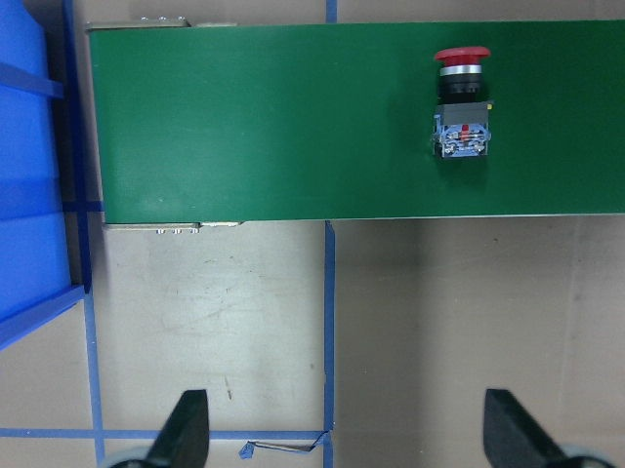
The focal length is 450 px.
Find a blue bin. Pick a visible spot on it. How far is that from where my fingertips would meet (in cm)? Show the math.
Where the fingertips would meet: pixel (350, 398), depth: about 16.0 cm
Blue bin: pixel (37, 290), depth: about 38.6 cm
Ahead = object depth - fingertip depth = 38.6 - 16.0 = 22.6 cm
Right of the fingertips: about -25.0 cm
Down from the fingertips: about -1.1 cm
Straight-line distance = sqrt(ahead^2 + right^2 + down^2) = sqrt(22.6^2 + (-25.0)^2 + (-1.1)^2) = 33.7 cm
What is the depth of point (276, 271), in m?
0.443
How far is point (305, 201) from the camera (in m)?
0.366
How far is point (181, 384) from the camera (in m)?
0.461
